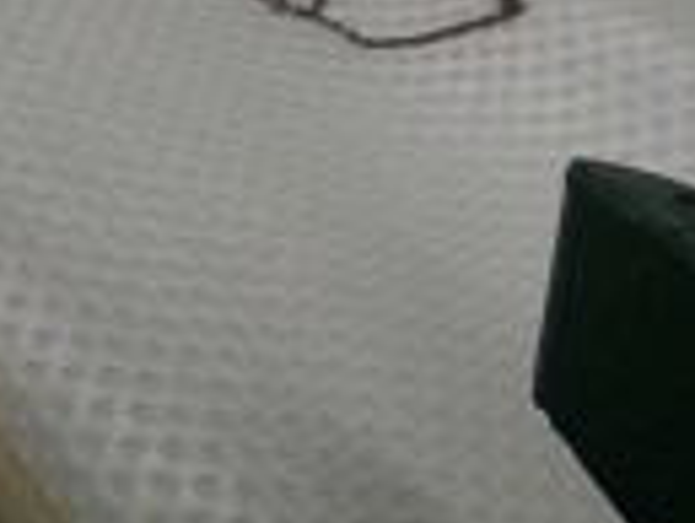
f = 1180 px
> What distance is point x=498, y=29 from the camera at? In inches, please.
7.3
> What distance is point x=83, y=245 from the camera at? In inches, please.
5.9
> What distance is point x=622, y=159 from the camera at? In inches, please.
6.9
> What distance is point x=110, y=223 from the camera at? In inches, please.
6.0
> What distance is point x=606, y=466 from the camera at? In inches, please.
3.9
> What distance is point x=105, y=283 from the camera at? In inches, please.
5.8
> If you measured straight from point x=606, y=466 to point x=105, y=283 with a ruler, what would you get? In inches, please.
2.8
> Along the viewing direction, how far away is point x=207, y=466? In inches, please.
5.3
